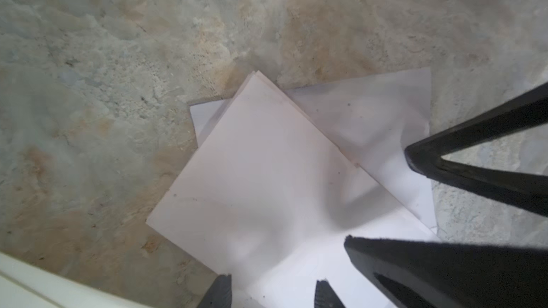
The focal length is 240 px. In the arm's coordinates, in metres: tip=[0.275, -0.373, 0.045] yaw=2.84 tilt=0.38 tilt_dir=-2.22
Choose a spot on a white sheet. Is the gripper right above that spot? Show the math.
White sheet: pixel (265, 201)
Where the gripper would land: (260, 244)
Gap right in the image ≈ 0.003 m
Gap up in the image ≈ 0.023 m
Image right, in the arm's axes = (cos(yaw), sin(yaw)) = (cos(2.84), sin(2.84)) = (-0.955, 0.297)
Image up, in the arm's axes = (-sin(yaw), cos(yaw)) = (-0.297, -0.955)
Move = gap right × image right + gap up × image up = 0.003 × (-0.955, 0.297) + 0.023 × (-0.297, -0.955) = (-0.010, -0.021) m
Target = tip + move = (0.275, -0.373) + (-0.010, -0.021) = (0.265, -0.394) m
Length of the move = √((-0.010)² + (-0.021)²) = 0.023 m
Lined up (within 0.02 m)? 0.023 ≥ 0.02, so no
